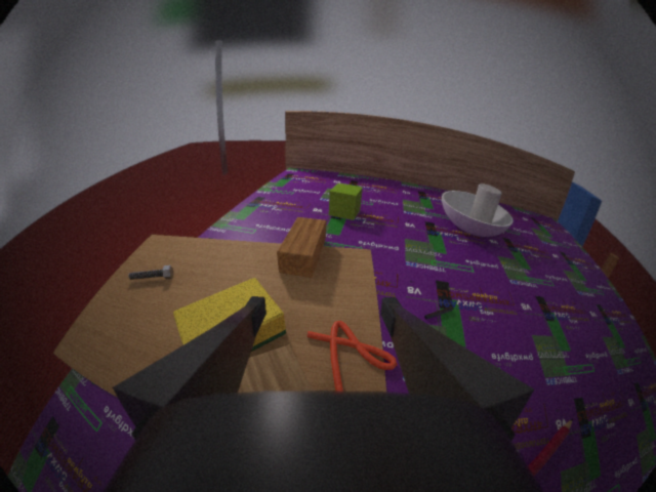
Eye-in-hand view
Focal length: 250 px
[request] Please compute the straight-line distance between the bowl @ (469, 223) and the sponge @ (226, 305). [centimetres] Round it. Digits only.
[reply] 38
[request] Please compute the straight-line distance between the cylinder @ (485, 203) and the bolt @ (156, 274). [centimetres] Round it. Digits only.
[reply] 53
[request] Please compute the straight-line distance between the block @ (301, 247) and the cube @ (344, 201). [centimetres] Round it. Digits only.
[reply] 15
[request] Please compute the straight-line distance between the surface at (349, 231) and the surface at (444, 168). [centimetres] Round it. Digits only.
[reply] 37
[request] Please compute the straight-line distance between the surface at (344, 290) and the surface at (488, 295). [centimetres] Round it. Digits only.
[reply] 19
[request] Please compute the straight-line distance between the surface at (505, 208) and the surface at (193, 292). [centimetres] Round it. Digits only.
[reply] 71
